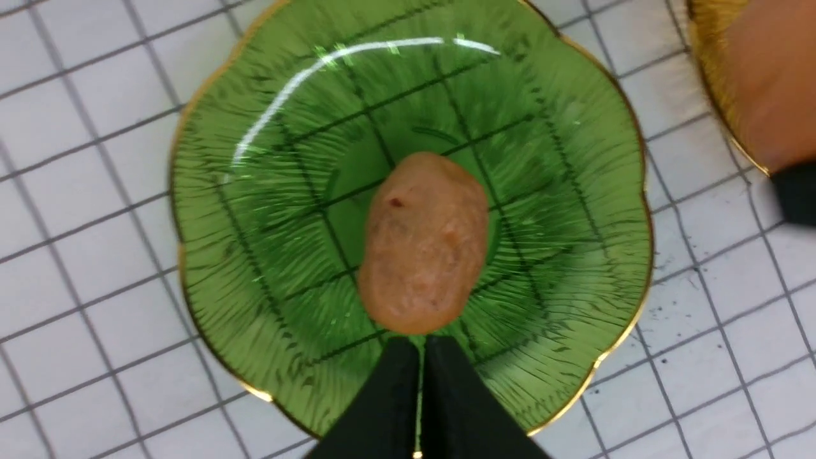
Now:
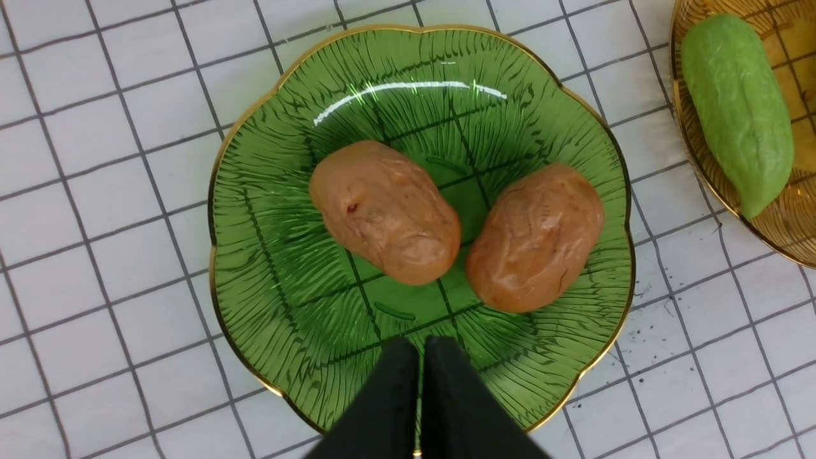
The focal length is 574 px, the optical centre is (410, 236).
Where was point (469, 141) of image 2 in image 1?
[460, 104]
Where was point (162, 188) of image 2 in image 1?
[124, 177]
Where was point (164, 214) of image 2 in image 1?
[129, 207]
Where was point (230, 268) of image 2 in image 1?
[202, 265]
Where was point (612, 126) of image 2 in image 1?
[622, 77]
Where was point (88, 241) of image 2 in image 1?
[50, 240]
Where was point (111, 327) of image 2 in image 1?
[85, 331]
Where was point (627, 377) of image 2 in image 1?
[649, 358]
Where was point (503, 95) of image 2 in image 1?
[495, 50]
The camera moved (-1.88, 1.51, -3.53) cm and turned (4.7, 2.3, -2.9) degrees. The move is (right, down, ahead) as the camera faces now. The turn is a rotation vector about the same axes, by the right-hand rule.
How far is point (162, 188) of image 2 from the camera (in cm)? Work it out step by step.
Same point in image 1: (124, 177)
Lens distortion: small
Without the rotation = (124, 177) rotated by (-4.7, -2.3, 2.9) degrees = (99, 208)
Shift in x = 99 - 162 = -63 px
Pixels from centre = 99 - 410 = -311 px
Depth = (focal length × move right - pixels from centre × move ahead) / shift = (574 × (-1.88) - (-311) × (-3.53)) / (-63) = (-1079.12 - 1097.83) / (-63) = -2176.95 / (-63) = 34.6 cm
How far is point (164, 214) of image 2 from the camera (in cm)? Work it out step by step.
Same point in image 1: (129, 207)
Lens distortion: small
Without the rotation = (129, 207) rotated by (-4.7, -2.3, 2.9) degrees = (101, 239)
Shift in x = 101 - 164 = -63 px
Pixels from centre = 101 - 410 = -309 px
Depth = (focal length × move right - pixels from centre × move ahead) / shift = (574 × (-1.88) - (-309) × (-3.53)) / (-63) = (-1079.12 - 1090.77) / (-63) = -2169.89 / (-63) = 34.4 cm
